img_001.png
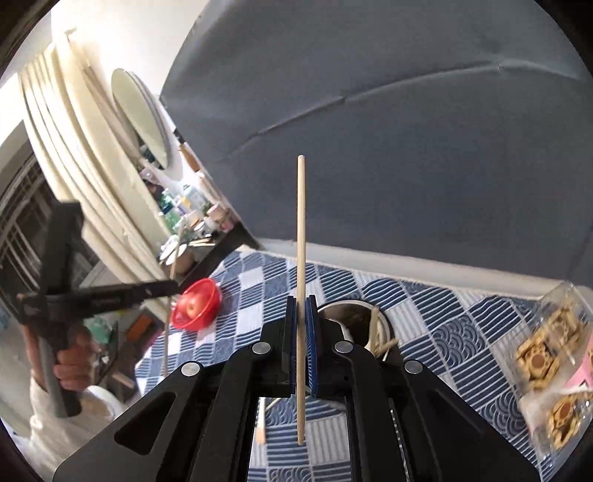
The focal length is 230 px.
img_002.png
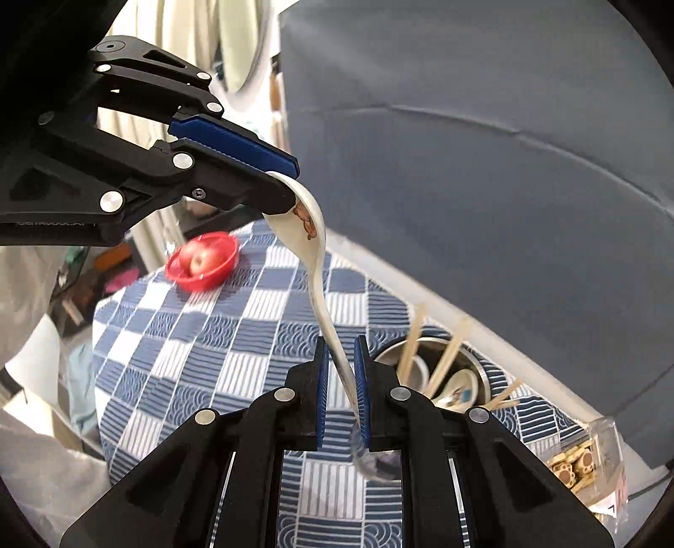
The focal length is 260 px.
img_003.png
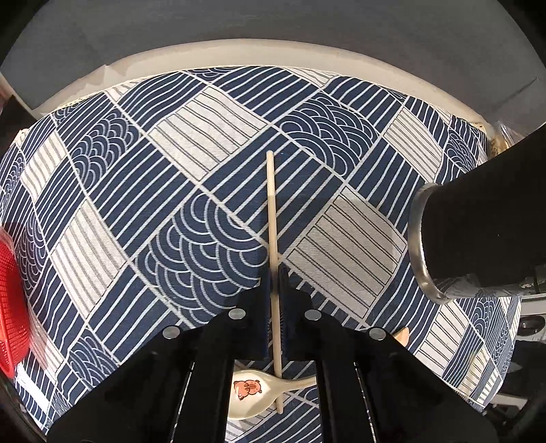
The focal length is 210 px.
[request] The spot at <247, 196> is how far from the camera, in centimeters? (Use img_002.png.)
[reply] 9.2
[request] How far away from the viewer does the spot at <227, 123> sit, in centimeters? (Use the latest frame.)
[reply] 16.1
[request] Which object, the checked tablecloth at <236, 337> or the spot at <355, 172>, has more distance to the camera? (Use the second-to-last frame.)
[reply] spot at <355, 172>
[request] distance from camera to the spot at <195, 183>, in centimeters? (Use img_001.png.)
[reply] 79.8
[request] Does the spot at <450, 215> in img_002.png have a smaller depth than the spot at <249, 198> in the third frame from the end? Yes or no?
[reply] Yes.
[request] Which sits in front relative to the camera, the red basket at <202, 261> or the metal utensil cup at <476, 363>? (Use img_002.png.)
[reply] metal utensil cup
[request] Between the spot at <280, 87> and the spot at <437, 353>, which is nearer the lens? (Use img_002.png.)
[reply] spot at <437, 353>
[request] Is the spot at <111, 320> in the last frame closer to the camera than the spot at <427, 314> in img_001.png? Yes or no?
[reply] Yes.
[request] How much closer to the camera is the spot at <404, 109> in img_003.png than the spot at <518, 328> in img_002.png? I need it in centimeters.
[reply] 12.6
